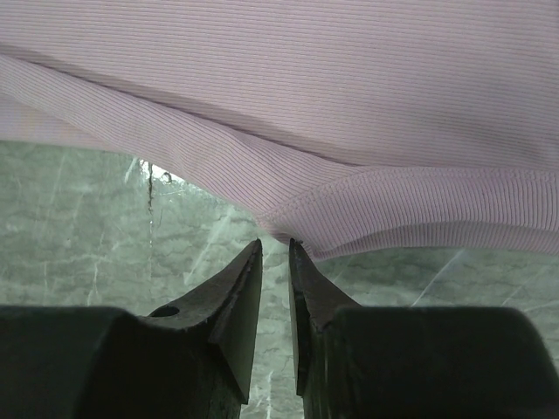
depth of the point at [173, 200] Answer: About 17.5 centimetres.
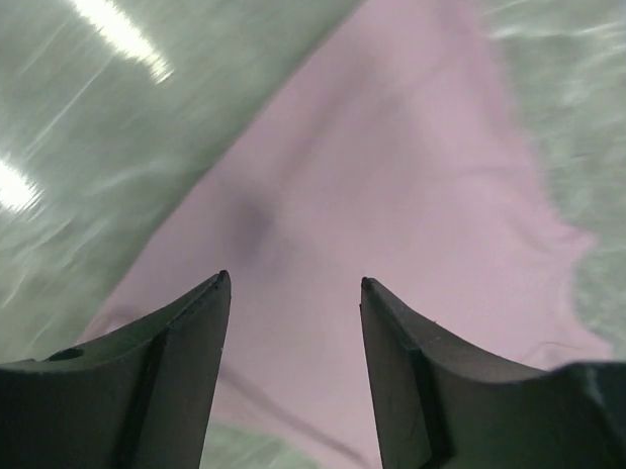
depth of the point at [459, 210] Answer: About 33.3 centimetres.
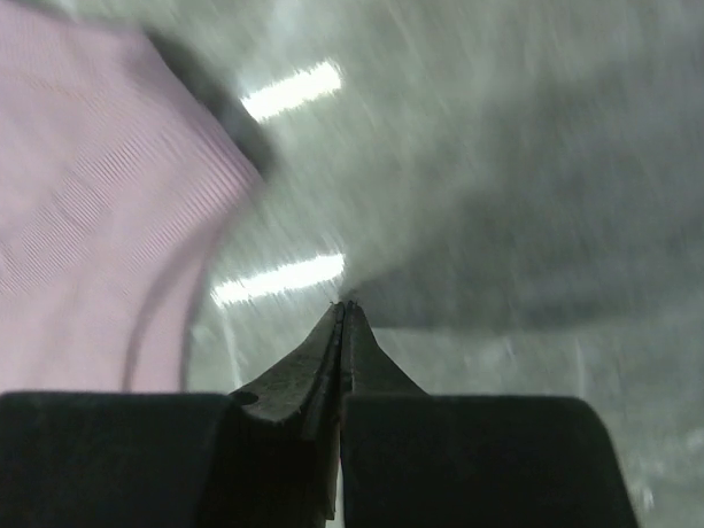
depth of the point at [606, 83] Answer: About 10.7 centimetres.
